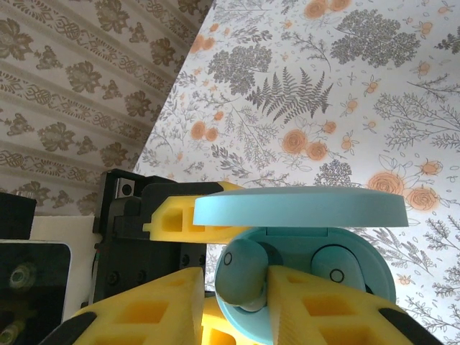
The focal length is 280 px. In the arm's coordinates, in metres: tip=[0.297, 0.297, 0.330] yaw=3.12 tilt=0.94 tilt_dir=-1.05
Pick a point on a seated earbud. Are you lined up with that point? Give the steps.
Seated earbud: at (243, 265)
Going straight down, the gripper lands at: (235, 279)
Offset right in the picture ≈ 0.005 m
Offset up in the picture ≈ 0.004 m
Picture right, in the arm's axes = (cos(yaw), sin(yaw)) = (cos(3.12), sin(3.12)) = (-1.000, 0.022)
Picture up, in the arm's axes = (-sin(yaw), cos(yaw)) = (-0.022, -1.000)
Move = offset right · picture right + offset up · picture up = 0.005 · (-1.000, 0.022) + 0.004 · (-0.022, -1.000) = (-0.005, -0.004) m
Goal = tip + move = (0.297, 0.297) + (-0.005, -0.004) = (0.292, 0.293) m
Length of the move = √((-0.005)² + (-0.004)²) = 0.006 m
Lined up (within 0.02 m)? 0.006 < 0.02, so yes
